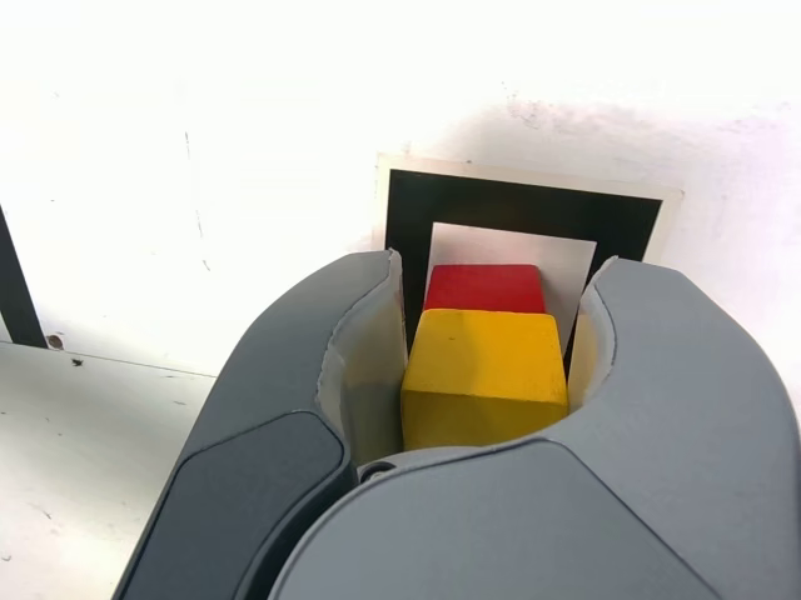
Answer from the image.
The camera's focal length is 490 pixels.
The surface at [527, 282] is 0.6 inches above the work surface.
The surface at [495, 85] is 0.0 inches above the work surface.
